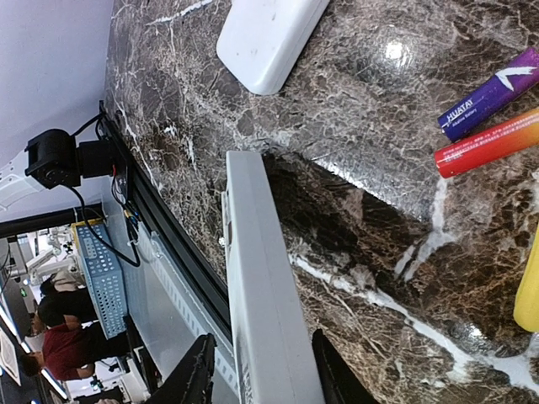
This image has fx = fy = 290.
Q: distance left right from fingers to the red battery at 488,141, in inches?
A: 2.7 inches right.
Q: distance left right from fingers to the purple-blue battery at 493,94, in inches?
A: 2.7 inches right.
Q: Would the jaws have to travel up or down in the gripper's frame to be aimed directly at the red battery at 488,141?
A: Up.
